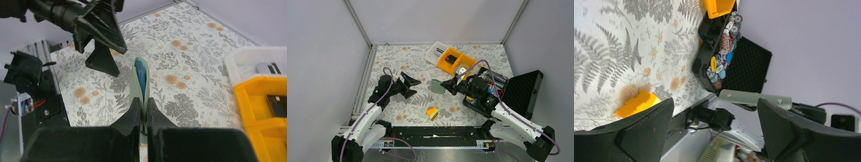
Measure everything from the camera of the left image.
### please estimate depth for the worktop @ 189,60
0.528 m.

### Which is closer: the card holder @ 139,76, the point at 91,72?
The card holder @ 139,76.

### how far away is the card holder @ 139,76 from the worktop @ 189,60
0.423 m.

